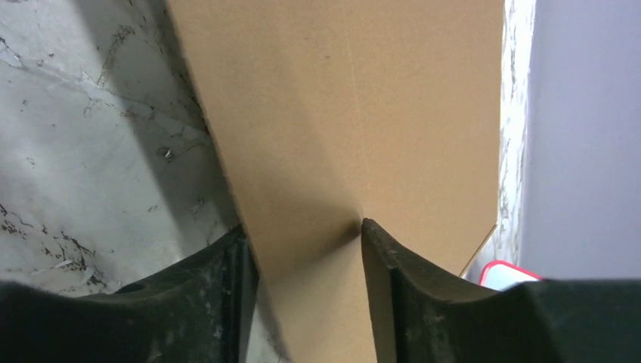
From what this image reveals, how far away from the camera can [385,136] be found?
0.155 meters

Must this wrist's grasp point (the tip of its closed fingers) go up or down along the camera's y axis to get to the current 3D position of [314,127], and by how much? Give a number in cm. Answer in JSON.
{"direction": "up", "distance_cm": 4.0}

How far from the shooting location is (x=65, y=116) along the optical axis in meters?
0.117

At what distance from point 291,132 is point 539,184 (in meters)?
0.664

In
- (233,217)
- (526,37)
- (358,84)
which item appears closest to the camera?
(358,84)

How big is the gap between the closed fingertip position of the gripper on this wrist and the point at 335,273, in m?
0.025

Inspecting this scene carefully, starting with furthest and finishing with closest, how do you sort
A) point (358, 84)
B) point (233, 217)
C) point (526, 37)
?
point (526, 37)
point (233, 217)
point (358, 84)

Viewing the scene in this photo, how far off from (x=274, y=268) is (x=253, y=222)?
0.023m

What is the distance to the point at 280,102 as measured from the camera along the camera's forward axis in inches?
4.41

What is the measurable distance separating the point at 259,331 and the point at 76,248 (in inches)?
4.52

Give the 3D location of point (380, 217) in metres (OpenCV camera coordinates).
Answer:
(0.029, 0.017, 0.165)

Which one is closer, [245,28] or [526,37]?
[245,28]

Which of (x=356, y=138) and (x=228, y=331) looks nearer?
(x=228, y=331)

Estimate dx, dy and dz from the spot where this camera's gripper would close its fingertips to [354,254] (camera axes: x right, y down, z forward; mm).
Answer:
(21, 15, 9)

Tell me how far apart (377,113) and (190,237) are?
0.350ft

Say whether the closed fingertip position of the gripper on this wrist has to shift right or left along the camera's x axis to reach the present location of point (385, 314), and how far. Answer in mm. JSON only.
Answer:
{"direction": "right", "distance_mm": 23}

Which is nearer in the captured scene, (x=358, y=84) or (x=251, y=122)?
(x=251, y=122)

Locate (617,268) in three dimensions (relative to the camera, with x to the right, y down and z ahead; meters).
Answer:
(0.541, 0.155, 0.595)

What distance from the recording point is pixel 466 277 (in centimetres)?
45.9

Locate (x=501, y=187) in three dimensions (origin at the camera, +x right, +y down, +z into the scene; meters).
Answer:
(0.281, 0.007, 0.513)

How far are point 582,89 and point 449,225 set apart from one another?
0.464 meters

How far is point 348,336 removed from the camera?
16.8 centimetres

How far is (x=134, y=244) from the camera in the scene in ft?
0.464

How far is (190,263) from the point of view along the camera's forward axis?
0.299 feet

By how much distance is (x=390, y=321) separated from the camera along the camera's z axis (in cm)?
8.2

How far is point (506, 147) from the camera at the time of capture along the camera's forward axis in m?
0.496
